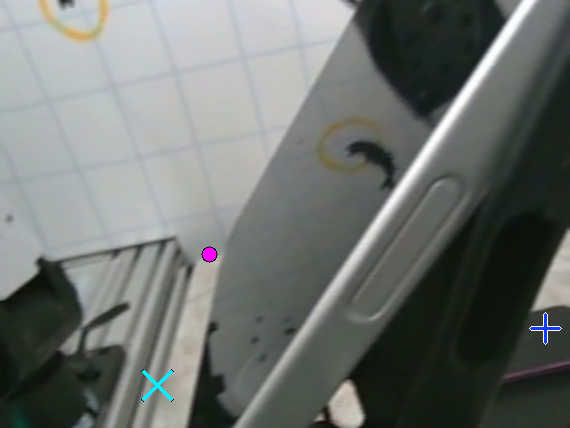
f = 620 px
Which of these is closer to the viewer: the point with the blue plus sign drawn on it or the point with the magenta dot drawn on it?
point with the blue plus sign drawn on it
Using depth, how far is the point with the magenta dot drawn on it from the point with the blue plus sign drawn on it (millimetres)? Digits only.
454
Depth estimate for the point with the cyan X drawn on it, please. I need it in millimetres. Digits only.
556
